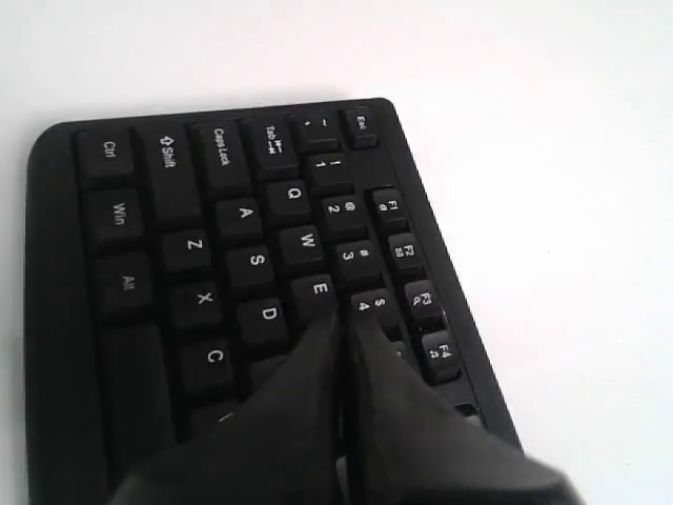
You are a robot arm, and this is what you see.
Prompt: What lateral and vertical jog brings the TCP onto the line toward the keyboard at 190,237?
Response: Left 5.0 cm, then up 1.1 cm.

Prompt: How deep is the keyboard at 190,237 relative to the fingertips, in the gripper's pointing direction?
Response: About 6.2 cm.

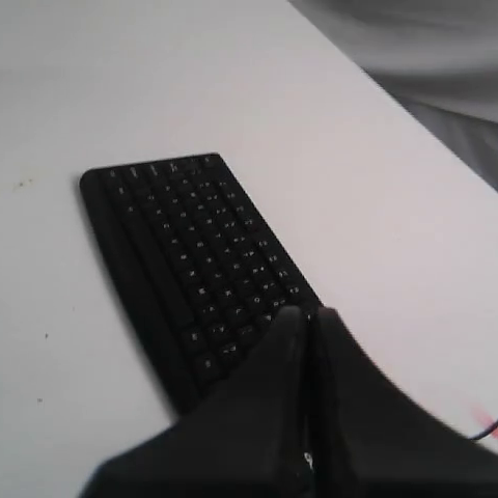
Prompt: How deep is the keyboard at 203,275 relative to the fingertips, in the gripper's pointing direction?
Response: About 28.2 cm.

